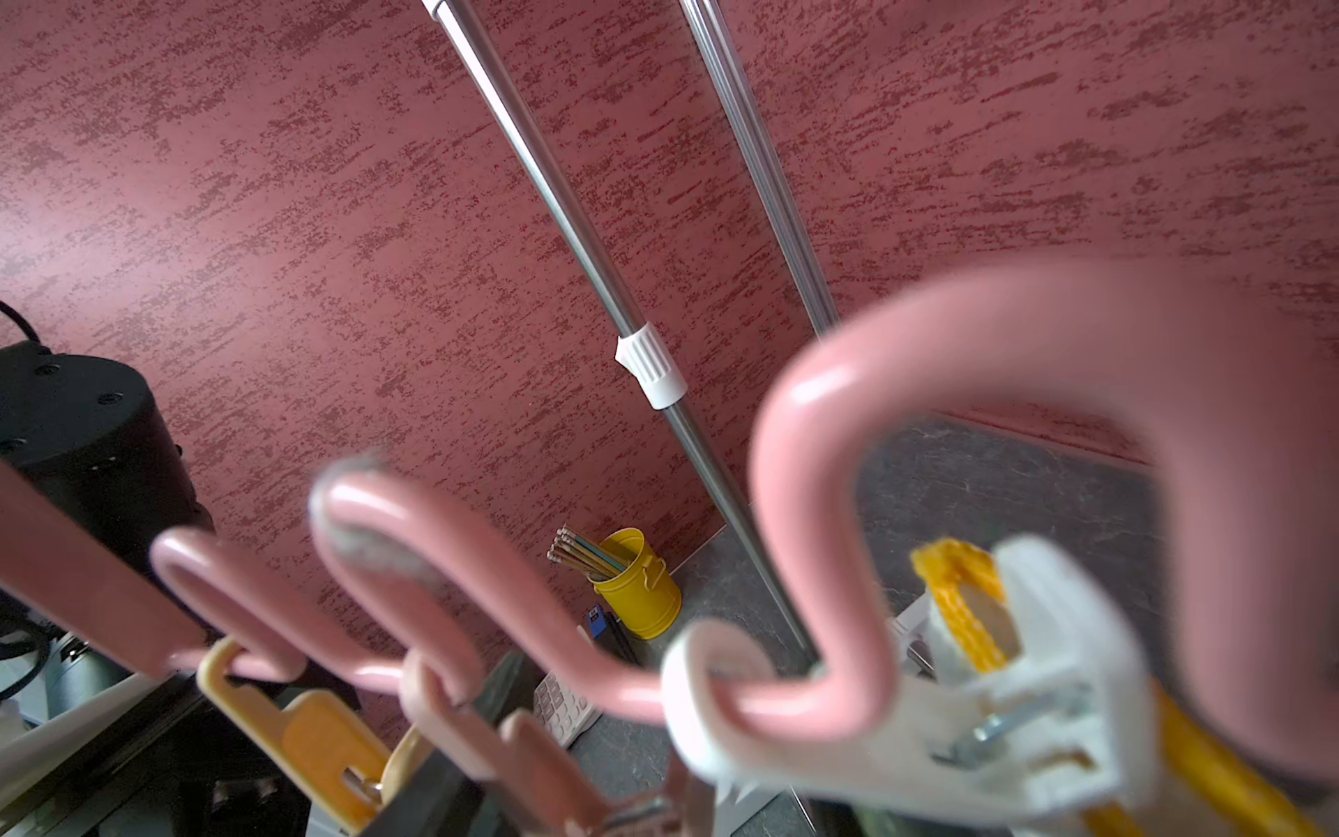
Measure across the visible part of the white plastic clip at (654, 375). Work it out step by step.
True size: about 5.0 cm
Edges: (631, 335), (671, 404)
Size in pixels = sqrt((671 - 631)^2 + (404 - 335)^2) = 80 px
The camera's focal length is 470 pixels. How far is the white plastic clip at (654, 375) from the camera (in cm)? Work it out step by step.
Distance = focal length * true size / size in pixels = 470 * 5.0 / 80 = 29.4 cm
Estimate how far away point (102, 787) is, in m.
0.150
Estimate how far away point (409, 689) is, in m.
0.071
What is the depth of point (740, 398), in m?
0.811
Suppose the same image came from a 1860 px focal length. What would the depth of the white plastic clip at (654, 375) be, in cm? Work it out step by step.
Distance = focal length * true size / size in pixels = 1860 * 5.0 / 80 = 116.2 cm
